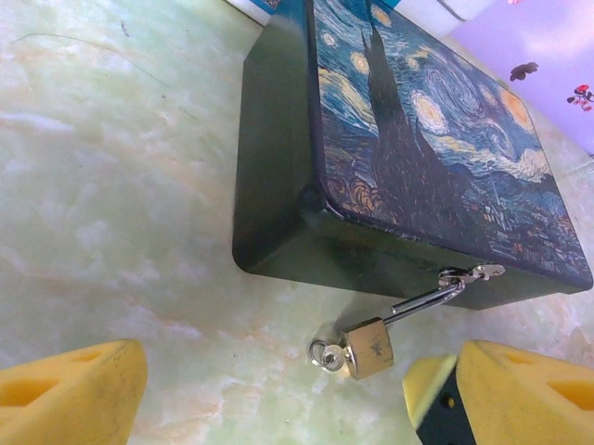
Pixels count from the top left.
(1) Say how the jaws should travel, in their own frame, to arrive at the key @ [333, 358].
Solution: Right by 19 millimetres, down by 104 millimetres and forward by 81 millimetres
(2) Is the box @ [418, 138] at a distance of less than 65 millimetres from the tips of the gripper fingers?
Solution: No
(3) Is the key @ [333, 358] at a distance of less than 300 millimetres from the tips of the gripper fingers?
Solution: Yes
